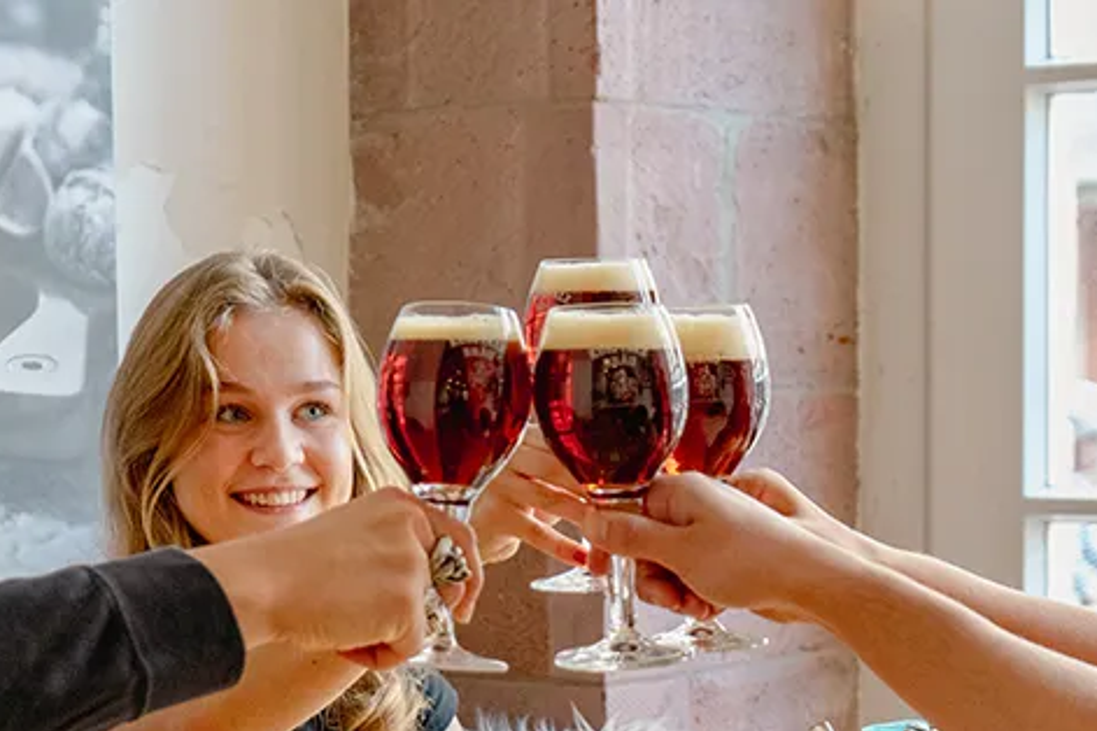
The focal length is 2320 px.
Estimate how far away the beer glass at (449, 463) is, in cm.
145.7
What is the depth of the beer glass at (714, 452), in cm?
159.8
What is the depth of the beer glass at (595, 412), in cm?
164.2
